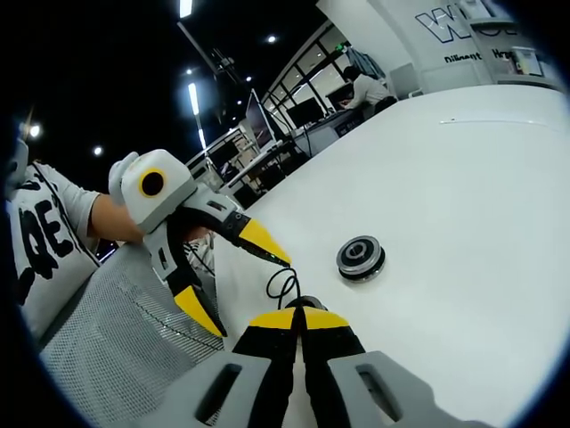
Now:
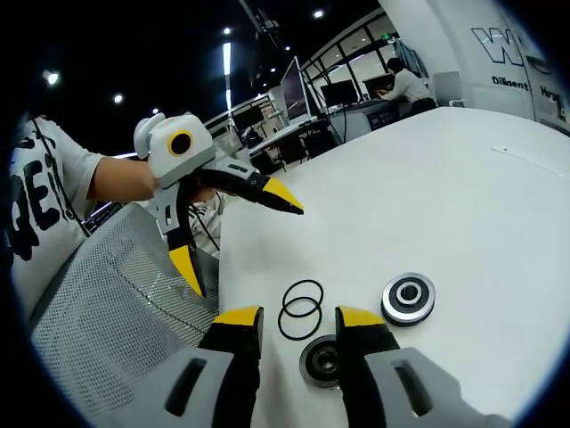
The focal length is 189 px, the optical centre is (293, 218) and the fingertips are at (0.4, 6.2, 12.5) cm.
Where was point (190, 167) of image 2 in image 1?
[170, 206]
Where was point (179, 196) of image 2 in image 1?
[169, 237]
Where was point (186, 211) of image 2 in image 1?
[181, 250]
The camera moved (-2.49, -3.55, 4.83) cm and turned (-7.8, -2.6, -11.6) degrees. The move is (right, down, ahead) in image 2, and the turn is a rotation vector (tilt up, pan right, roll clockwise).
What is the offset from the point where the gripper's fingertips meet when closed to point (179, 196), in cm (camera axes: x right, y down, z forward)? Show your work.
Same point in image 1: (169, 237)
Lens distortion: too large to triangulate
Depth ≈ 17.7 cm
Right of the camera ≈ -12.3 cm
Down from the camera ≈ -2.4 cm
Offset = (right, down, depth) − fingertips = (-12.3, -2.4, 17.7) − (0.4, 6.2, 12.5) = (-12.7, -8.6, 5.2) cm
Would the fingertips close on that exact spot? no
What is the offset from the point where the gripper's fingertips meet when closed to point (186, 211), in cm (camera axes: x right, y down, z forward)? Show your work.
Same point in image 1: (181, 250)
Lens distortion: too large to triangulate
Depth ≈ 18.3 cm
Right of the camera ≈ -11.7 cm
Down from the camera ≈ -0.8 cm
Offset = (right, down, depth) − fingertips = (-11.7, -0.8, 18.3) − (0.4, 6.2, 12.5) = (-12.1, -7.0, 5.8) cm
Would the fingertips close on that exact spot? no
